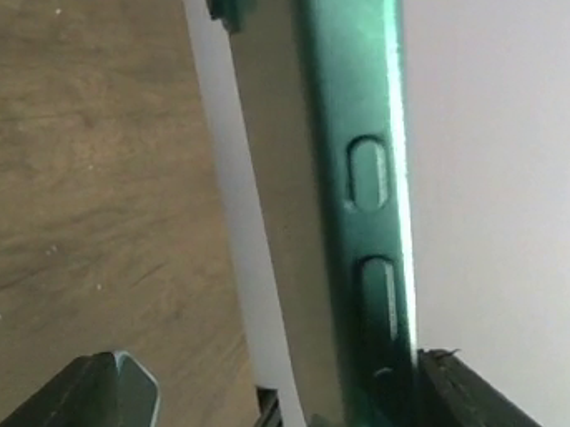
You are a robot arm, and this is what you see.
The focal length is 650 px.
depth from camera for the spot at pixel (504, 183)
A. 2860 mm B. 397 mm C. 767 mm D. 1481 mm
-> C.
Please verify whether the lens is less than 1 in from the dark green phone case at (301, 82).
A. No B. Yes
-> A.
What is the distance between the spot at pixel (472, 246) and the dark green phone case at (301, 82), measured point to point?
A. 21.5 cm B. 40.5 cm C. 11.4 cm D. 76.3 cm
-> D.
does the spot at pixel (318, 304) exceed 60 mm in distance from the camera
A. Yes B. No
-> A.
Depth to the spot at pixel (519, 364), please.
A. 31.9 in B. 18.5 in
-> A.
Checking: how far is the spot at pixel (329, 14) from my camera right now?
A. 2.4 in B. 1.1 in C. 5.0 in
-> A.
